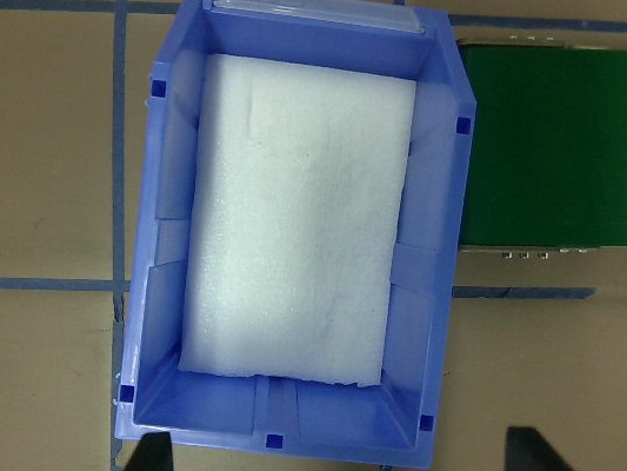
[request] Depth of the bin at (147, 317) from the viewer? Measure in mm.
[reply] 342
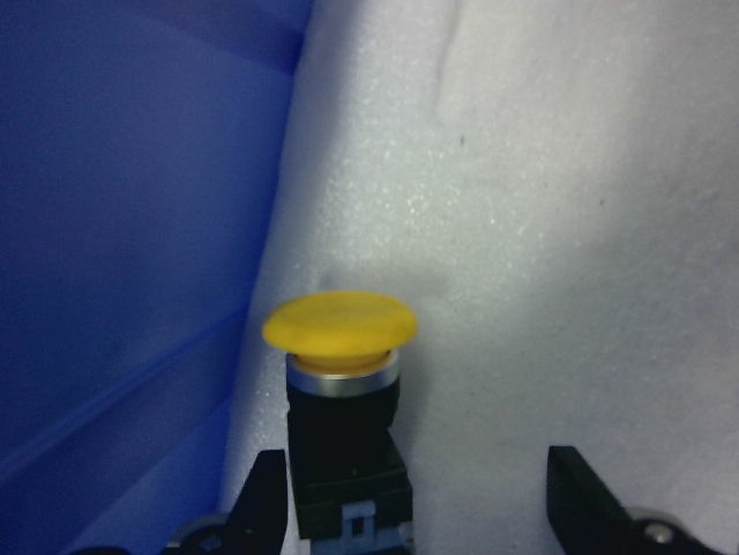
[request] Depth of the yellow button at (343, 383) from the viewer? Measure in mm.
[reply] 130
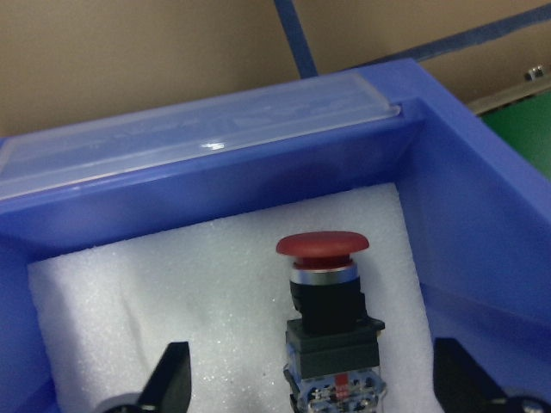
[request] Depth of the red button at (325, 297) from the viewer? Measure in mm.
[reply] 158
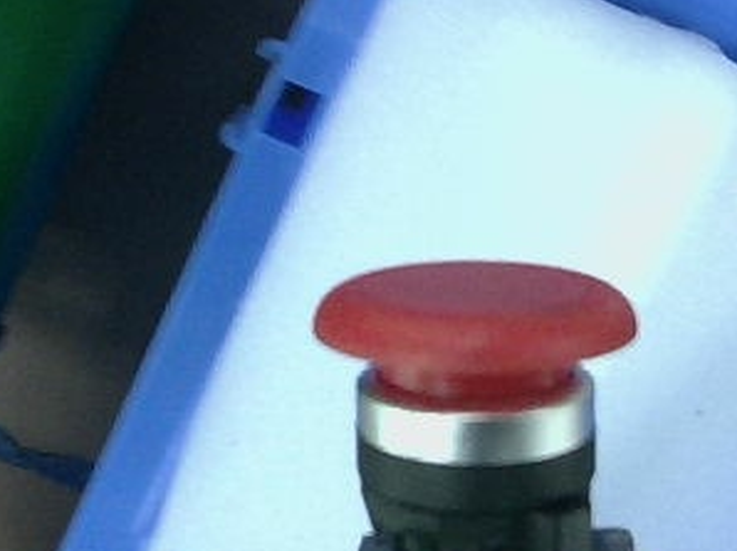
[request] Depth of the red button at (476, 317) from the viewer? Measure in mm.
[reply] 153
